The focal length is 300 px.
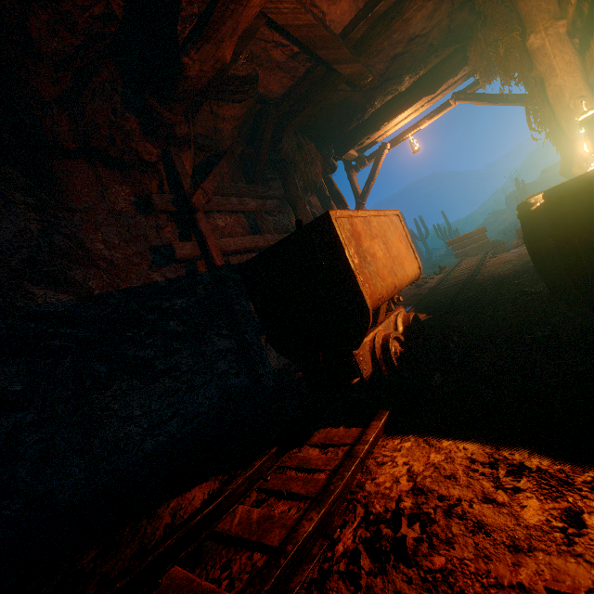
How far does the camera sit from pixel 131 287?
3783 millimetres

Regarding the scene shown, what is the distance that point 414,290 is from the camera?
7762mm

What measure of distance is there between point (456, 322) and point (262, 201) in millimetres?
3853

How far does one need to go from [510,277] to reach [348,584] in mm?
4699

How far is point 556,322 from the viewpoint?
8.34ft

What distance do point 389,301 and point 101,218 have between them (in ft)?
11.6

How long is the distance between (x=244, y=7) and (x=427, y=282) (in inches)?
266

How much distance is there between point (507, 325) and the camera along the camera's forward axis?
9.43 ft

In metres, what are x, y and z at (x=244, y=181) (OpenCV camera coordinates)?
(-1.03, -2.28, 5.85)

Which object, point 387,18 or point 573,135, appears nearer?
point 573,135

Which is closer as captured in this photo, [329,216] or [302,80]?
[329,216]

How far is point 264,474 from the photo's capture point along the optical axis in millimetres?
1876

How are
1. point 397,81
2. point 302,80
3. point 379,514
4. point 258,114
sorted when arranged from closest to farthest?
point 379,514
point 302,80
point 258,114
point 397,81

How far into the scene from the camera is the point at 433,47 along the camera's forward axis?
212 inches

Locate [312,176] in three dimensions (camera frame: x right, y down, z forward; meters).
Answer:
(0.32, -2.48, 6.13)

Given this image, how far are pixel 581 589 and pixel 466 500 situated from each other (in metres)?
0.35

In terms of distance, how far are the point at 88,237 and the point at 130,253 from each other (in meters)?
0.48

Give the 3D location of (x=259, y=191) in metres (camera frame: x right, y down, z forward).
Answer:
(-0.71, -1.98, 5.58)

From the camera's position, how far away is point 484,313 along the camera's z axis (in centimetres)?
334

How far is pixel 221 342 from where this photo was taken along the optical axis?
4887mm

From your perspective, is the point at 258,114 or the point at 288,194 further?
the point at 288,194

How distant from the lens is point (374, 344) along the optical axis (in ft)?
7.49

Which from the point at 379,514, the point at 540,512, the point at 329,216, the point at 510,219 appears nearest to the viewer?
the point at 540,512
